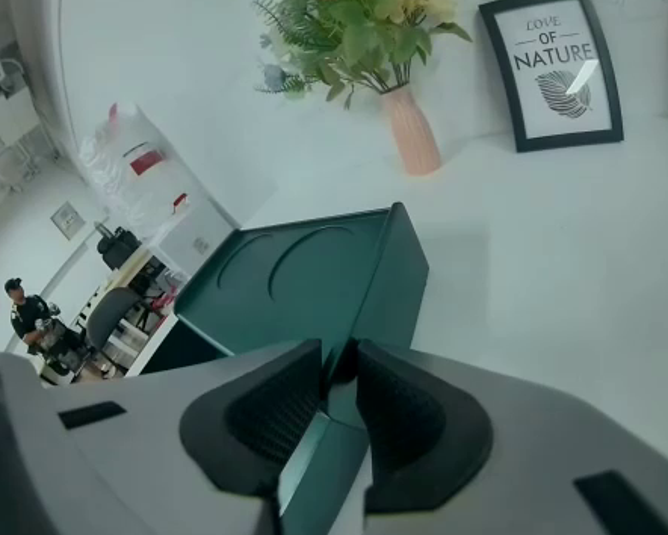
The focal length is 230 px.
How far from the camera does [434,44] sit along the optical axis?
0.211 meters

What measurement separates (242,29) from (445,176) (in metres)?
0.463

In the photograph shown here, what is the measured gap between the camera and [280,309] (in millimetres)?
154

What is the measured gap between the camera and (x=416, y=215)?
26.1 cm

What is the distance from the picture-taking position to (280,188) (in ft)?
1.982

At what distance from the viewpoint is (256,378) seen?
0.074 metres

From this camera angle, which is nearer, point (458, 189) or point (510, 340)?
point (510, 340)

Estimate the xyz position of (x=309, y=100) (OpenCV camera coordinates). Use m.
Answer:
(-0.050, -0.316, 0.364)

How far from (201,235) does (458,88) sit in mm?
933

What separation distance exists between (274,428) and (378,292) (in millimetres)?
84

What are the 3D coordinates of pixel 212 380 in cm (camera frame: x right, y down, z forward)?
(-4.1, 3.9, 7.1)

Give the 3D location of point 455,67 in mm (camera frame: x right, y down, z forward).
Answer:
(175, -277, 224)

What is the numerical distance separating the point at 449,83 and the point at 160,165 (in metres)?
0.968

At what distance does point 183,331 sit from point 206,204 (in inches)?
30.11

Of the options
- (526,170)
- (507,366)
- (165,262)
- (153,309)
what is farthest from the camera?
(153,309)

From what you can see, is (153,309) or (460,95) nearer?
(460,95)

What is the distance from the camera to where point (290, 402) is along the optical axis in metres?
0.087

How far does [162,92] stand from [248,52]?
16.45 inches

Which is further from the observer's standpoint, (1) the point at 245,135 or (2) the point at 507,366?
(1) the point at 245,135

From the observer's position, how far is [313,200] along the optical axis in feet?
1.426

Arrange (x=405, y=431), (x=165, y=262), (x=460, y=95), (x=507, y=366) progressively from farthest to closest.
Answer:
(x=165, y=262) > (x=460, y=95) > (x=507, y=366) > (x=405, y=431)

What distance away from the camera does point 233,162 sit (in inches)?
24.07

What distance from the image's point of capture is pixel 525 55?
5.99 inches
